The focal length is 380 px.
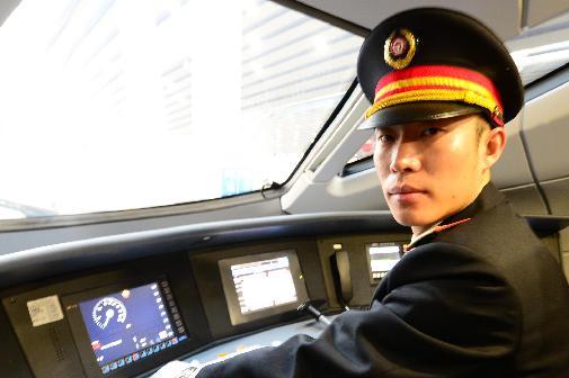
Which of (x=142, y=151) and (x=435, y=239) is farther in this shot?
(x=142, y=151)

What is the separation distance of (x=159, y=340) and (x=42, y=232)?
67cm

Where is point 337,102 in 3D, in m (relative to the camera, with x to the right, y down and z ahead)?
(0.31, -0.46, 2.19)

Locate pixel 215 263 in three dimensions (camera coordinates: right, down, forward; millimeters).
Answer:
(-283, 329, 1623)

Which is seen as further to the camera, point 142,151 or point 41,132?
point 142,151

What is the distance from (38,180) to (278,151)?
4.38ft

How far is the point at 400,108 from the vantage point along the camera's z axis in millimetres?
832

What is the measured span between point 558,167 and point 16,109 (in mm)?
2595

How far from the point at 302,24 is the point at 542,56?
1301 millimetres

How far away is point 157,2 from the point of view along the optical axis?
137 cm

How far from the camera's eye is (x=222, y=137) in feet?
7.04

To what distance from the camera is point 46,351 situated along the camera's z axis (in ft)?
3.53

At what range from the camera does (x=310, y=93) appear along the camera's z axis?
84.4 inches

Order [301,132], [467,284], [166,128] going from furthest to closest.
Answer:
[301,132]
[166,128]
[467,284]

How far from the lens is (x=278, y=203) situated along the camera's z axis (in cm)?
274

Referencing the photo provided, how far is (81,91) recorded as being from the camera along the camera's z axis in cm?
158

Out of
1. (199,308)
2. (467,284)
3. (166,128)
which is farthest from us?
(166,128)

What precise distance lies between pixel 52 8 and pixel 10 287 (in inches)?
30.0

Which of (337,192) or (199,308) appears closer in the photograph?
(199,308)

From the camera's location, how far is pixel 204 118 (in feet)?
6.50

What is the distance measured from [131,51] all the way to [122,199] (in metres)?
0.70

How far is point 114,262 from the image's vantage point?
131 centimetres

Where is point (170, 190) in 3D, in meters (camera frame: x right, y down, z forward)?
(-0.60, 0.03, 2.13)
